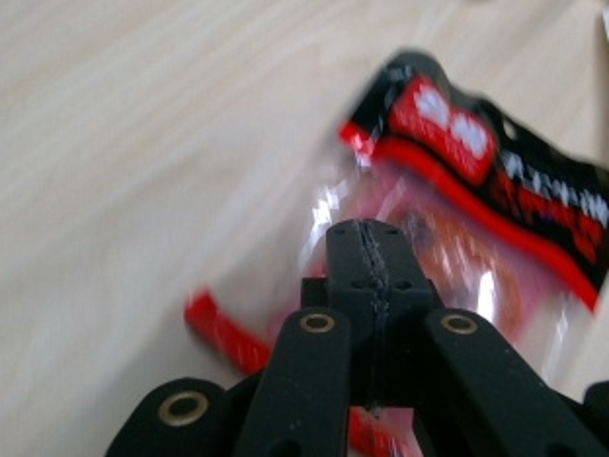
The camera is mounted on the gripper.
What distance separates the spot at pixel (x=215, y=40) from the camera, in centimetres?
18.4 centimetres
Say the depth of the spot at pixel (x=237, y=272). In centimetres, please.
15.0 centimetres
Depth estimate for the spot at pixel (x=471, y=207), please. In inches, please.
6.0 inches
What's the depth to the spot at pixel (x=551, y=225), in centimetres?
15.3 centimetres
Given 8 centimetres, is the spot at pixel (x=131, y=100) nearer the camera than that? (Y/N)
N
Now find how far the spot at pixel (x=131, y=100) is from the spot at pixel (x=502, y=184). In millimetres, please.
147 millimetres
